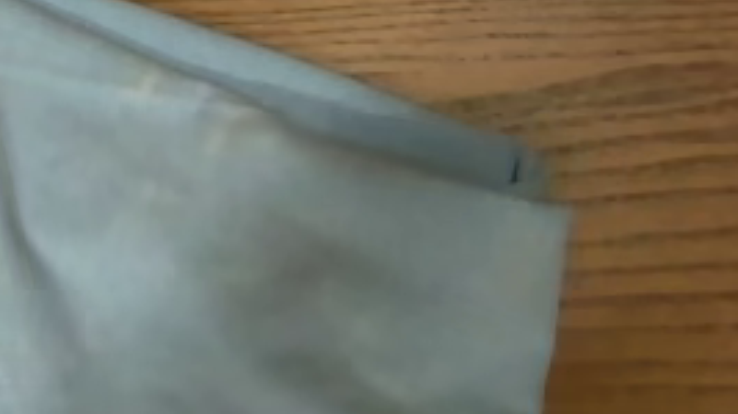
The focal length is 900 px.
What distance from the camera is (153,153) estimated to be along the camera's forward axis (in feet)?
0.937

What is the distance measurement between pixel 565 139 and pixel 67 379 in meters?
0.176

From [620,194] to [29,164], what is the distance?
184 mm

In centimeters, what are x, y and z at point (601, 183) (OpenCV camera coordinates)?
(6.5, -0.6, 28.4)

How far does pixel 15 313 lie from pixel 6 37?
0.308 feet

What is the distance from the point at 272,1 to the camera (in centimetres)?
28.3

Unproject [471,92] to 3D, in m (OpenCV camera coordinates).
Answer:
(0.028, -0.034, 0.283)

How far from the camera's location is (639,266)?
0.934ft

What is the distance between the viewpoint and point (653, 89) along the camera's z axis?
0.282 m

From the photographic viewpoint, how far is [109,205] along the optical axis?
287mm

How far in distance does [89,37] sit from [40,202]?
58mm

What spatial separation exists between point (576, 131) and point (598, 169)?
0.013 m

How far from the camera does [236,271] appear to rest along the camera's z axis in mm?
287

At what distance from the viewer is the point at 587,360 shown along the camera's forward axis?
0.287 metres

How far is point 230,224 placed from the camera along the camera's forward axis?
0.287 metres

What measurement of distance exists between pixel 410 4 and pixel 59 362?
162 millimetres

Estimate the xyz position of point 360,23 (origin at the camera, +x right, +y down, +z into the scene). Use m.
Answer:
(-0.004, -0.056, 0.283)

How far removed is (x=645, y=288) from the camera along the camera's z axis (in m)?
0.285
